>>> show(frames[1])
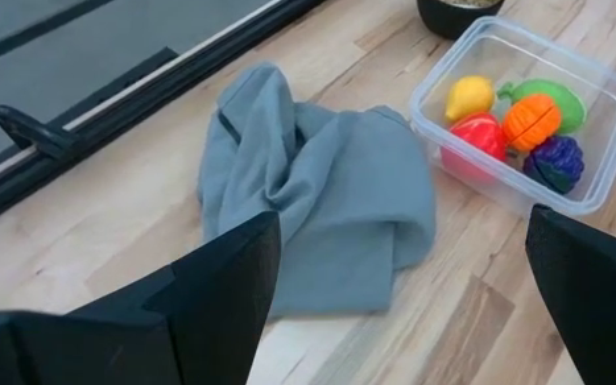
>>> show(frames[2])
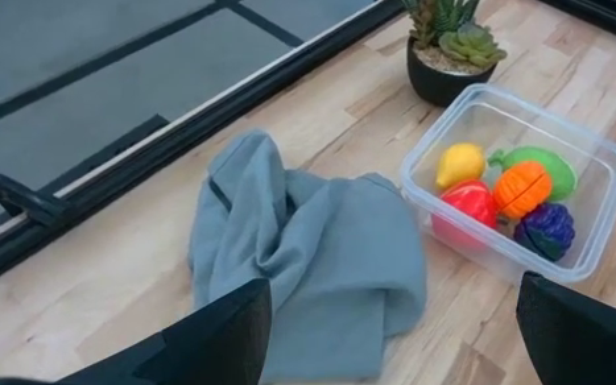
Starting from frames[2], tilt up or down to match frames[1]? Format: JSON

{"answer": "down"}

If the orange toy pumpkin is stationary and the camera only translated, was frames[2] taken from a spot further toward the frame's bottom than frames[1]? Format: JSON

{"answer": "no"}

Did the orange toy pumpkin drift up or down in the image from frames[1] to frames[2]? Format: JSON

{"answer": "down"}

